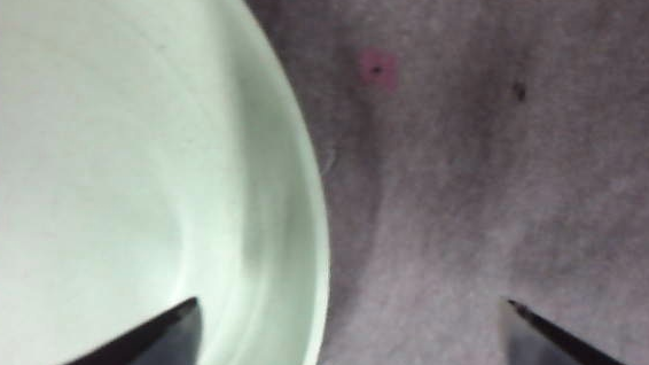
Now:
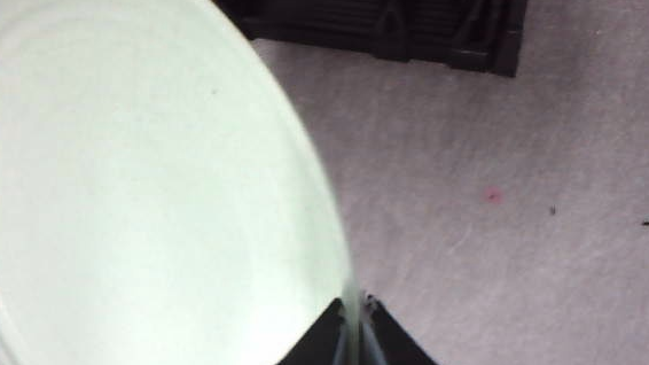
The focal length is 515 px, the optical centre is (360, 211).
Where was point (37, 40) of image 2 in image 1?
out of view
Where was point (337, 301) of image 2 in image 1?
on the gripper
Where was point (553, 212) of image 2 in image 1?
[517, 102]
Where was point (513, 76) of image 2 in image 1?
out of view
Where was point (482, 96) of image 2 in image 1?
out of view
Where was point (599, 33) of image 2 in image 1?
out of view
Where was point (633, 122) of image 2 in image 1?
out of view
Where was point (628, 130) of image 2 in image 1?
out of view
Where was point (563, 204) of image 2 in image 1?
[540, 79]
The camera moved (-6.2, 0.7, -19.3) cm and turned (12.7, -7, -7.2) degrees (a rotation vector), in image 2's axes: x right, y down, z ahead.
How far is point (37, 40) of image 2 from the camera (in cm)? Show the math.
In image 1: out of view, so can't triangulate
Estimated depth ≈ 16.0 cm
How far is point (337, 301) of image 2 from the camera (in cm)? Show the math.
In image 1: it moves with the camera, so can't triangulate
Estimated depth ≈ 12.8 cm
